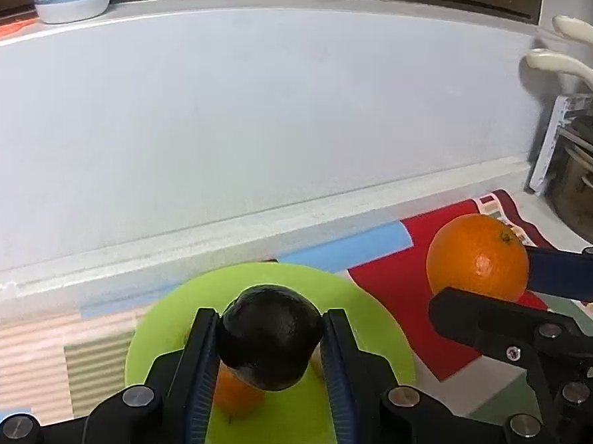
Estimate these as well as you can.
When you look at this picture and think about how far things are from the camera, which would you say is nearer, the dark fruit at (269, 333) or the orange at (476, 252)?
The dark fruit is the nearer one.
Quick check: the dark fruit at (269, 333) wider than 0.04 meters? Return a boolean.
false
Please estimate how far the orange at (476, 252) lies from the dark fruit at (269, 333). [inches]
Best guess: 3.1 inches.
